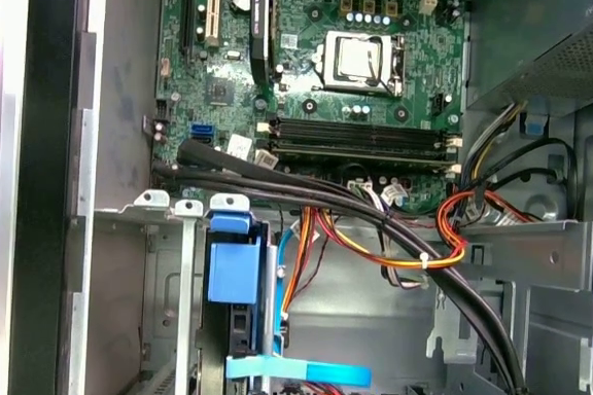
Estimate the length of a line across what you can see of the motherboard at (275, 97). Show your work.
Real size ≈ 24.3 cm
Edge pixels: (157, 93), (460, 105)
Apparent size = √((460 − 157)² + (105 − 93)²) = 303 px
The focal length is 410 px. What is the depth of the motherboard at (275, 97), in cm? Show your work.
Depth = focal length × real size / apparent size = 410 × 24.3 / 303 = 32.9 cm
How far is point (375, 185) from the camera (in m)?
0.319
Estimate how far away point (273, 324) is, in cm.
19.5
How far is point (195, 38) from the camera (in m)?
0.315
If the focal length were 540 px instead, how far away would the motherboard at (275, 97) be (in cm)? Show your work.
Depth = focal length × real size / apparent size = 540 × 24.3 / 303 = 43.3 cm
